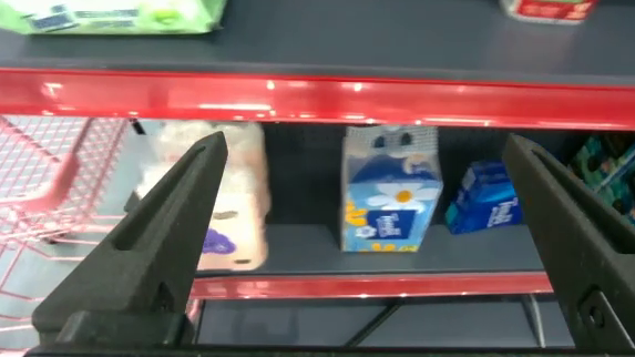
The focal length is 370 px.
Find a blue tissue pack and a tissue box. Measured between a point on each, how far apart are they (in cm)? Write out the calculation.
Blue tissue pack: at (485, 207), depth ~ 60.7 cm
Tissue box: at (392, 184), depth ~ 49.6 cm
Offset across the image ~ 17.8 cm
Depth offset = 60.7 - 49.6 = 11.1 cm
Total distance = sqrt(offset across the image**2 + depth offset**2) = sqrt(17.8**2 + 11.1**2) = 21.0 cm
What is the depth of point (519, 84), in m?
0.308
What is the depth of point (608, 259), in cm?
7.7
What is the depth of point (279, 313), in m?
0.933
